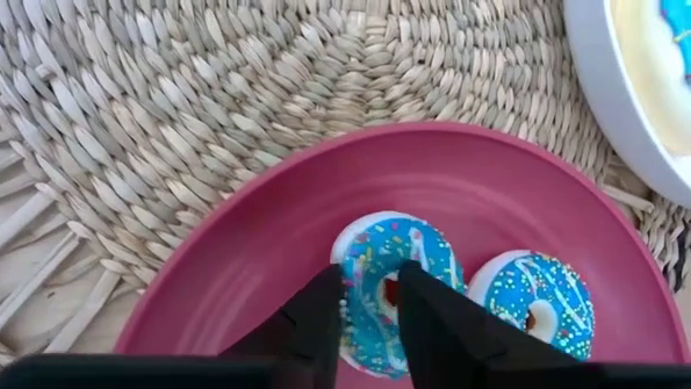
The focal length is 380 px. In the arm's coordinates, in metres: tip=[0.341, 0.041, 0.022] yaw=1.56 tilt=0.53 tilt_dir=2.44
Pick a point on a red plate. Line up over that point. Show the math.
Red plate: at (462, 175)
Going straight down, the gripper lands at: (357, 278)
Error right in the image ≈ 0.042 m
Error up in the image ≈ 0.032 m
Image right, in the arm's axes = (cos(yaw), sin(yaw)) = (cos(1.56), sin(1.56)) = (0.011, 1.000)
Image up, in the arm's axes = (-sin(yaw), cos(yaw)) = (-1.000, 0.011)
Move = error right × image right + error up × image up = 0.042 × (0.011, 1.000) + 0.032 × (-1.000, 0.011) = (-0.032, 0.042) m
Target = tip + move = (0.341, 0.041) + (-0.032, 0.042) = (0.309, 0.083) m
Distance to move = √((-0.032)² + 0.042²) = 0.053 m
Lined up to begin with (within 0.02 m)? 0.053 ≥ 0.02, so no
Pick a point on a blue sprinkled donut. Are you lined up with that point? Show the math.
Blue sprinkled donut: at (526, 288)
Going straight down, the gripper lands at: (357, 278)
Error right in the image ≈ 0.059 m
Error up in the image ≈ -0.005 m
Image right, in the arm's axes = (cos(yaw), sin(yaw)) = (cos(1.56), sin(1.56)) = (0.011, 1.000)
Image up, in the arm's axes = (-sin(yaw), cos(yaw)) = (-1.000, 0.011)
Move = error right × image right + error up × image up = 0.059 × (0.011, 1.000) + (-0.005) × (-1.000, 0.011) = (0.006, 0.059) m
Target = tip + move = (0.341, 0.041) + (0.006, 0.059) = (0.347, 0.100) m
Distance to move = √(0.006² + 0.059²) = 0.059 m
Lined up (within 0.02 m)? 0.059 ≥ 0.02, so no
